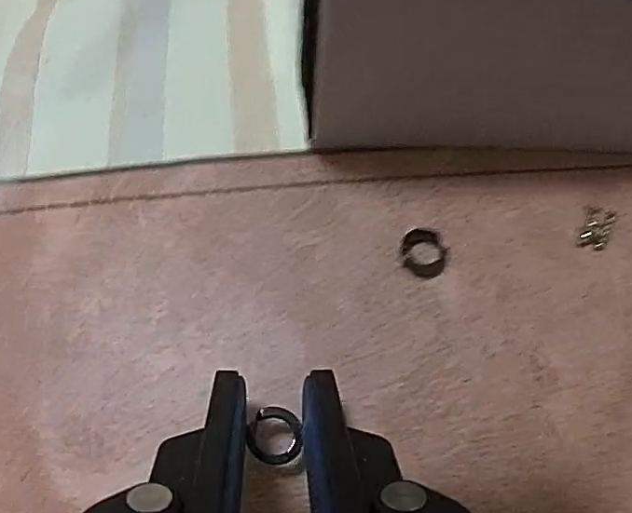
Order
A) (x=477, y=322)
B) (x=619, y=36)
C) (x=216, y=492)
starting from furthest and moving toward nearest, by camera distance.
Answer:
(x=477, y=322)
(x=619, y=36)
(x=216, y=492)

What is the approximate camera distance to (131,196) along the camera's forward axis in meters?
0.163

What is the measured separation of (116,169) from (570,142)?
14.6 cm

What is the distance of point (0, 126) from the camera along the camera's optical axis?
171mm

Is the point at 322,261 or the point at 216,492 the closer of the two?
the point at 216,492

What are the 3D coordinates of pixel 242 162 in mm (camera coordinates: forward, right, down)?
(169, -22, -28)

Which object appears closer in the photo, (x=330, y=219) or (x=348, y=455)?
(x=348, y=455)

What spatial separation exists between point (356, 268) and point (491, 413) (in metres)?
0.055

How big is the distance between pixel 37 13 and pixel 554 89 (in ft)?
0.619

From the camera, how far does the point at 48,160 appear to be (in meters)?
0.166

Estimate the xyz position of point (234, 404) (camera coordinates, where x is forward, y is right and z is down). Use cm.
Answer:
(11.4, -1.6, 3.1)

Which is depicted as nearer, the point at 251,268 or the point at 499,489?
the point at 499,489

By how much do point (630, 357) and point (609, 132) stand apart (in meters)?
0.072

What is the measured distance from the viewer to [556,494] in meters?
0.135

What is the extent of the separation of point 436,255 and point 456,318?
0.019 m

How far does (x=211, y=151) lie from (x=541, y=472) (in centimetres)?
13.3

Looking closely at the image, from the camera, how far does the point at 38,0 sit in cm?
19.5

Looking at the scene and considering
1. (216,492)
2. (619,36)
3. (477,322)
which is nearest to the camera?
(216,492)

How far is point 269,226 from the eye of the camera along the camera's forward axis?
16.2 cm

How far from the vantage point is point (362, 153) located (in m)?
0.173

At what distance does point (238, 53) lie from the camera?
0.611ft

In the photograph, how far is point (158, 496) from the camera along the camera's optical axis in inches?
3.14

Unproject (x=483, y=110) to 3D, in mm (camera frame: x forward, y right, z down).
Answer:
(156, 49, -42)
